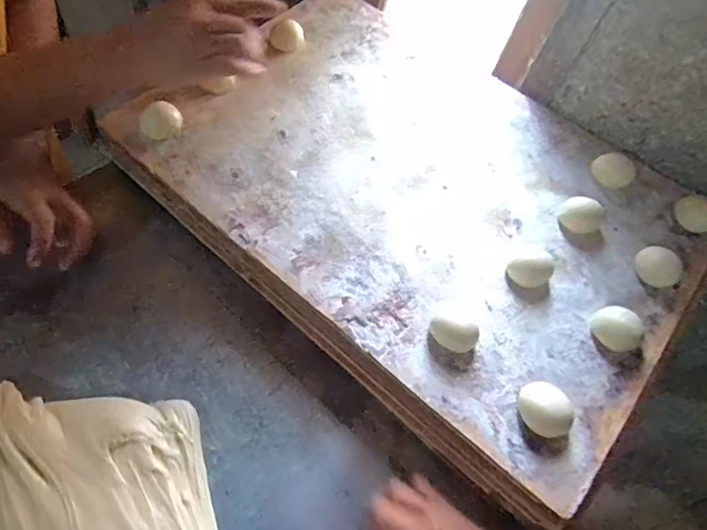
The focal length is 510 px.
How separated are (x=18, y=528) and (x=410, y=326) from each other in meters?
0.36

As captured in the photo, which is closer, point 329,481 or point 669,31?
point 329,481

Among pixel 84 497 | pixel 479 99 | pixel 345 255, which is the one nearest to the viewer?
pixel 84 497

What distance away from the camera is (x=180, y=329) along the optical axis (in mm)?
513

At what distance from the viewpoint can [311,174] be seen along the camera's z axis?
56.1 cm

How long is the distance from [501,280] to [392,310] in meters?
0.12

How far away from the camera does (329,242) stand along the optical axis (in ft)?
1.70

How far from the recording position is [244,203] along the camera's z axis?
1.726 feet

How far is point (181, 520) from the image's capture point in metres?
0.40

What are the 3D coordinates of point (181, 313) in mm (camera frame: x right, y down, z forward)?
(-183, 51, 524)

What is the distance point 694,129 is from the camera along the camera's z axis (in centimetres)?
61.2

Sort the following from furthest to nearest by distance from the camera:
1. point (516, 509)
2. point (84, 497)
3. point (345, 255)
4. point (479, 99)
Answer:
point (479, 99) > point (345, 255) > point (516, 509) > point (84, 497)

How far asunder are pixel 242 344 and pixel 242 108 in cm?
28.6

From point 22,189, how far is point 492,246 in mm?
481

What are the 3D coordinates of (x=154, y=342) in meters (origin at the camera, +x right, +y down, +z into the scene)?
(-0.204, 0.079, 0.501)

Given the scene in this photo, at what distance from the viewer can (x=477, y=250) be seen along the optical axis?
54.1 centimetres

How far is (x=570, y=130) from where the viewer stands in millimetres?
679

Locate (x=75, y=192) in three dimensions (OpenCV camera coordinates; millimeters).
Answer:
(-334, -88, 579)

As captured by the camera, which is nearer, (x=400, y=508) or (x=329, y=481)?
(x=400, y=508)

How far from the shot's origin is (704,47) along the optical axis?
567 mm

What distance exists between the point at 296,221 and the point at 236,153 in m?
0.12

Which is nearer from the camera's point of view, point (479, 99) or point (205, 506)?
point (205, 506)

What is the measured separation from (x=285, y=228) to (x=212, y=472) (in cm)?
24.1
